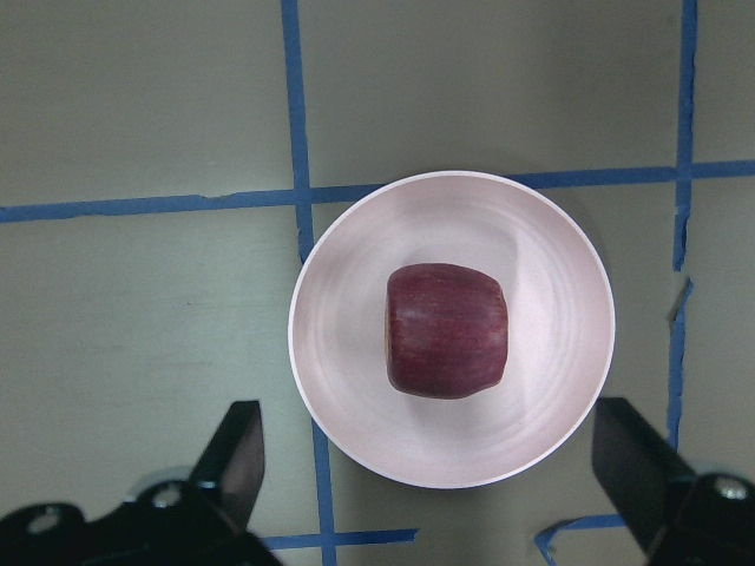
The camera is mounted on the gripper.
Q: To line up with the gripper, should the plate at (484, 223) travel right or left across the picture?
A: left
Q: To head to the apple, should the plate at (484, 223) move down or up in the image?
A: down
Q: right or left: gripper position relative to the apple in the photo?
A: left
